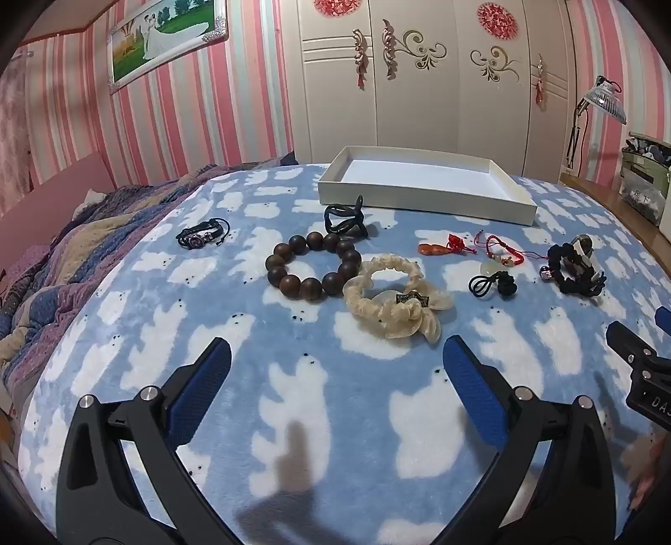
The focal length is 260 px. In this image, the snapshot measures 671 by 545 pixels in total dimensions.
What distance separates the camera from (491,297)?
21.2cm

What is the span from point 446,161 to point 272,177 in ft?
1.23

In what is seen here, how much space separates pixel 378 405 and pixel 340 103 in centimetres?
121.4

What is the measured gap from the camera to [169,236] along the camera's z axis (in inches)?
13.42

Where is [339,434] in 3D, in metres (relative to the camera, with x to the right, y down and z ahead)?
(0.003, 0.102, 0.134)

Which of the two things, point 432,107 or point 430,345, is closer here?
point 430,345

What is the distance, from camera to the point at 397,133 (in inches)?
42.70

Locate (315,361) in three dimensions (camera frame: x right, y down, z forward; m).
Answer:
(-0.014, 0.067, 0.178)

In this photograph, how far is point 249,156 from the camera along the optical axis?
1790mm

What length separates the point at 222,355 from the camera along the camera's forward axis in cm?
10.0

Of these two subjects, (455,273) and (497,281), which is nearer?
(497,281)

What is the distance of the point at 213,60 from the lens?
50.99 inches

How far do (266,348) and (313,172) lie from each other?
1.307ft

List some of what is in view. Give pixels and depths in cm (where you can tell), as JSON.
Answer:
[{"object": "red knot charm", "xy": [451, 247], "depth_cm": 27.0}, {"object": "black cord bracelet", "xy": [203, 234]}, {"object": "blue bear-print blanket", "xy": [335, 419], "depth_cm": 14.3}, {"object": "cream scrunchie", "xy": [394, 302]}, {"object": "red string bracelet", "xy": [501, 251]}, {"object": "empty white tray", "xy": [423, 184]}]

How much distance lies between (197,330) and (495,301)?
0.27 meters

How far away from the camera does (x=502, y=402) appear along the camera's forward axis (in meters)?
0.06

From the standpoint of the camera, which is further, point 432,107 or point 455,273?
point 432,107

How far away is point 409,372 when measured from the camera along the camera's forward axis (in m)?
0.17
